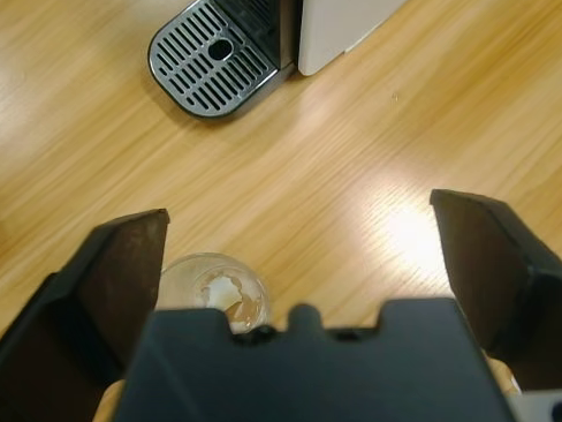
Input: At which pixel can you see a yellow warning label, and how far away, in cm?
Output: This photo doesn't show any yellow warning label.
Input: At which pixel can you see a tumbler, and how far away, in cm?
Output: (212, 289), 27cm
